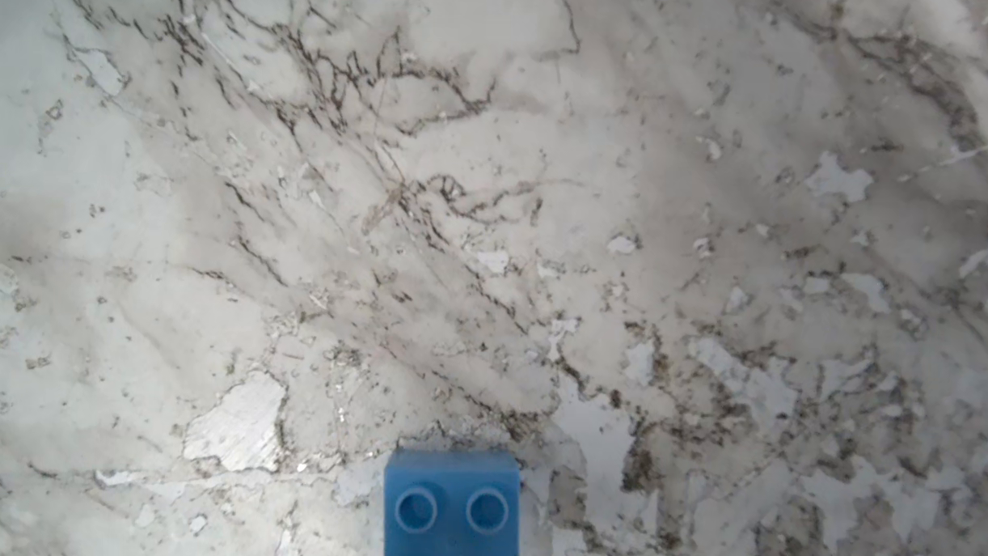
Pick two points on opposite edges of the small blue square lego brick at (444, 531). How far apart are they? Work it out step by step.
True span ≈ 3.1 cm
Edges: (385, 531), (518, 533)
Span in pixels = sqrt((518 - 385)^2 + (533 - 531)^2) = 133 px
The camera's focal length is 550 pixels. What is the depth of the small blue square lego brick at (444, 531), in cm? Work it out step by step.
Depth = focal length * true span / span in pixels = 550 * 3.1 / 133 = 12.8 cm
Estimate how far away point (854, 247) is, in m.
0.14
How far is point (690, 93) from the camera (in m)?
0.14
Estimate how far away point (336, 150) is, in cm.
14.4
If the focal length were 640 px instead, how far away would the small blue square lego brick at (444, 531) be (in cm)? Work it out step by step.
Depth = focal length * true span / span in pixels = 640 * 3.1 / 133 = 14.9 cm
